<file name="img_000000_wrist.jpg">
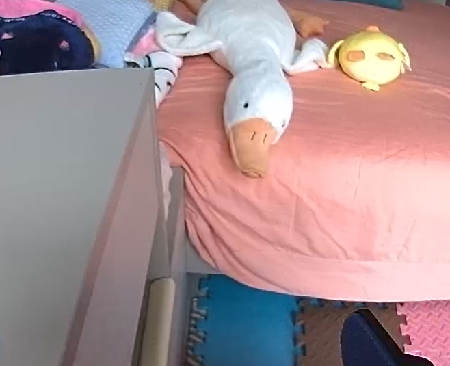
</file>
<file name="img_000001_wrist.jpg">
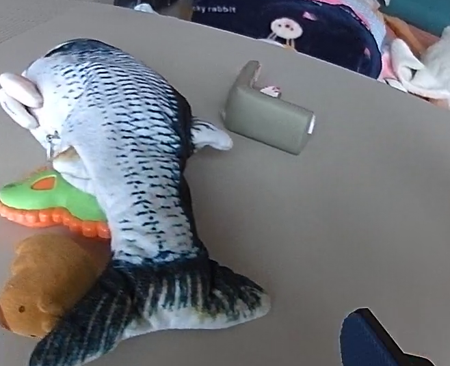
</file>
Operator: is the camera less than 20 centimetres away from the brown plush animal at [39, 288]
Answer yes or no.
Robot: yes
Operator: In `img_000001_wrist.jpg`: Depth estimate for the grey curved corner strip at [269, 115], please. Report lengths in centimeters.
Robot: Roughly 26.3 centimetres from the viewpoint.
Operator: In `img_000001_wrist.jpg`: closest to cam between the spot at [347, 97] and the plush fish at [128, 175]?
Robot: Going with the plush fish at [128, 175].
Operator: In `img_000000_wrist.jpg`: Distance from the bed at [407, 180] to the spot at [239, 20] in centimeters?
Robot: Around 56.1 centimetres.
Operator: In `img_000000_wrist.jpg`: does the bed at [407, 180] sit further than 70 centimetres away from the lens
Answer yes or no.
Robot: yes
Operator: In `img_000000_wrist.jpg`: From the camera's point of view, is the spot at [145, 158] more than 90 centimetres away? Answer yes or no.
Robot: no
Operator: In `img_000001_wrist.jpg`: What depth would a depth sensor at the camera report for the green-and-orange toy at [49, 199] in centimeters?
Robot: About 18.1 centimetres.
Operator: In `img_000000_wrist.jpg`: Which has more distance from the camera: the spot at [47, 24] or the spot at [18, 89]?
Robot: The spot at [47, 24] is further.
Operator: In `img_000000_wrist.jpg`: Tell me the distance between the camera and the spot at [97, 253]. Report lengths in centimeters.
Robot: 22.5 centimetres from the camera.
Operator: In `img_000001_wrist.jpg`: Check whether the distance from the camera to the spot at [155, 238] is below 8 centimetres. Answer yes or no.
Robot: no
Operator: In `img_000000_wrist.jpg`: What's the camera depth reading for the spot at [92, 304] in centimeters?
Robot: I'd say 21.1 centimetres.
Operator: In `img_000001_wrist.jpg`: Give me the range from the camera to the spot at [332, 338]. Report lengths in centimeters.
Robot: That's 17.6 centimetres.
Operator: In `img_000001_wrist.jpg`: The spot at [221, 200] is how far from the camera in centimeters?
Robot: Somewhere near 23.2 centimetres.
